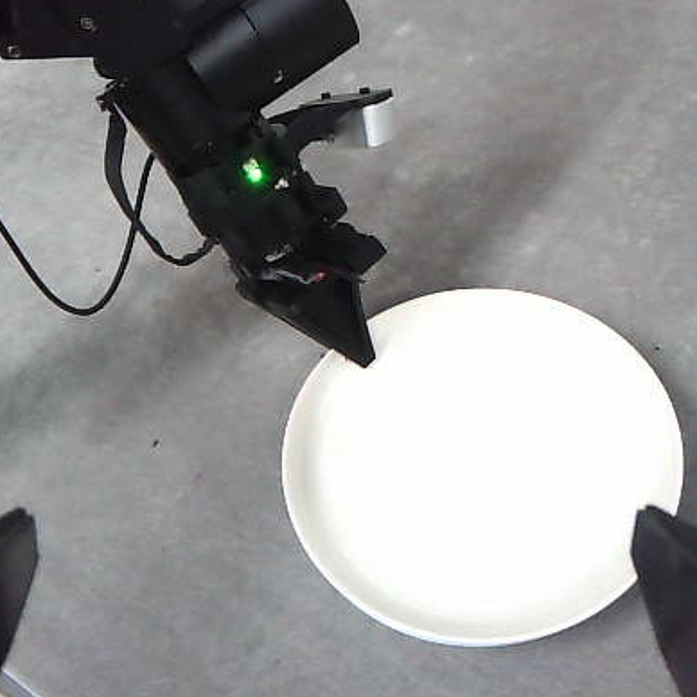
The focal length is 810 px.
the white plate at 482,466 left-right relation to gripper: Right.
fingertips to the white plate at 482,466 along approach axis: 28.7 centimeters.
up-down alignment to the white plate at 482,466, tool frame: 15.5 centimeters down.
